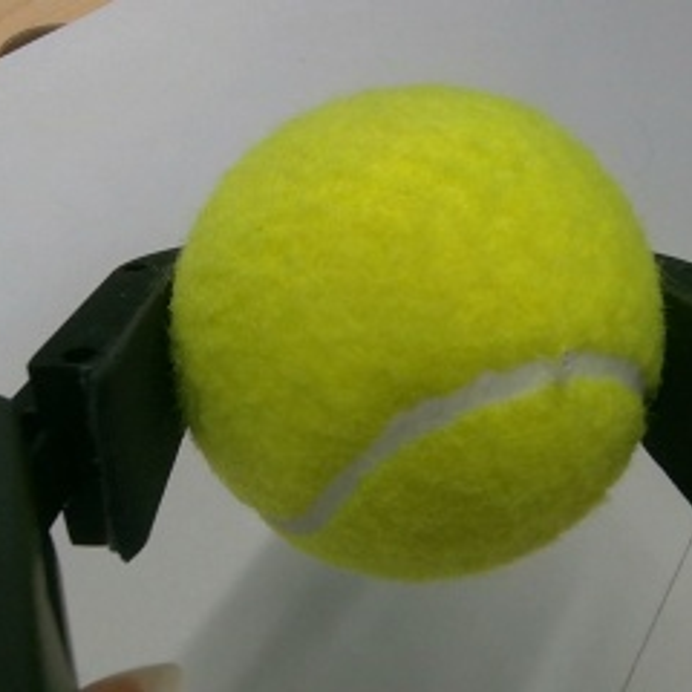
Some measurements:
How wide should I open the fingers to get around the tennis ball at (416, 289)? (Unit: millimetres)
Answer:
Approximately 64 millimetres.
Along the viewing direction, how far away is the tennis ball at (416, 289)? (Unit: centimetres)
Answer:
Depth: 6.7 centimetres.
